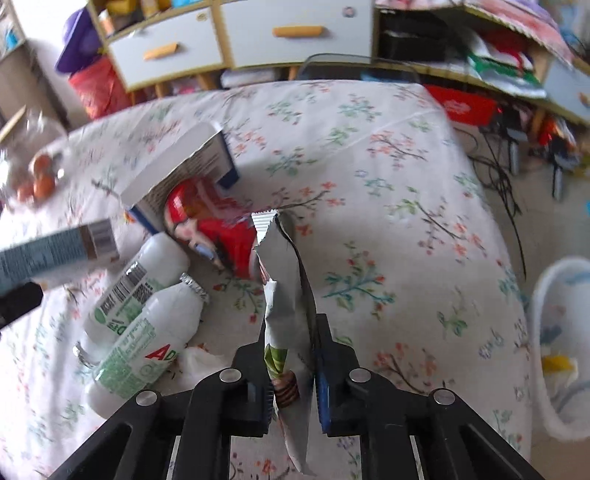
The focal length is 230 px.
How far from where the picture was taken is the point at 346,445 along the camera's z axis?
0.397ft

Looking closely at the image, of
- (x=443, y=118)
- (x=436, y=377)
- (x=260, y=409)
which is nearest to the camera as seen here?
(x=260, y=409)

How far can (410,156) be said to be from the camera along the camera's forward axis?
0.22m

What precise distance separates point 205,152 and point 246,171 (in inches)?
2.27

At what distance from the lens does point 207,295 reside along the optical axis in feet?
0.50

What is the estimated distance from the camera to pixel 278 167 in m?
0.22

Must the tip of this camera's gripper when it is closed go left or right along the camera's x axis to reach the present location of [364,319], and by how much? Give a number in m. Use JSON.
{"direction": "right", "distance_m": 0.047}

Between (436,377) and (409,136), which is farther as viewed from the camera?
(409,136)

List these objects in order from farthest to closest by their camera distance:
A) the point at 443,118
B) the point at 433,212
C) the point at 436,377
1. the point at 443,118
2. the point at 433,212
3. the point at 436,377

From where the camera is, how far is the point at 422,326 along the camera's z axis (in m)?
0.15

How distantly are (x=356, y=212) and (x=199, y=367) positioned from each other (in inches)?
6.34

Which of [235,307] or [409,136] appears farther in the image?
[409,136]

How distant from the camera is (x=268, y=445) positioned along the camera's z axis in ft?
0.41

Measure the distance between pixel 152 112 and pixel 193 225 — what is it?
0.30 m

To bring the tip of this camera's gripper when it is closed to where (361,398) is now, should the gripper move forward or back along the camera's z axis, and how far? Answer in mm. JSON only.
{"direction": "back", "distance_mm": 67}

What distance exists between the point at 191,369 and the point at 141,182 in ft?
0.43

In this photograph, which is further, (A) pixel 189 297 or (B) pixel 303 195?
(B) pixel 303 195

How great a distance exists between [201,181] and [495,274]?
0.813 feet

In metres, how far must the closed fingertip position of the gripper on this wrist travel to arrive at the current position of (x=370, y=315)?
0.06

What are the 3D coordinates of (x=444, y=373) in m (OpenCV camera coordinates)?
(0.107, 0.090, 0.134)

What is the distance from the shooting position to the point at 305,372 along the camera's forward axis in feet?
0.27

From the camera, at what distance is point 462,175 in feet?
0.66

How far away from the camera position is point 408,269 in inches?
6.57

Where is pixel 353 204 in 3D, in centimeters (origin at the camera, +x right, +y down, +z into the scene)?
(5.0, -3.3, 19.5)

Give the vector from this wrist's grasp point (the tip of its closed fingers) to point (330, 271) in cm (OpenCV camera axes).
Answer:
(2.6, -1.8, 4.2)

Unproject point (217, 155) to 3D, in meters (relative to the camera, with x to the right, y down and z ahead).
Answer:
(-0.058, -0.069, 0.179)

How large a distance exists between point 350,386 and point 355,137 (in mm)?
229
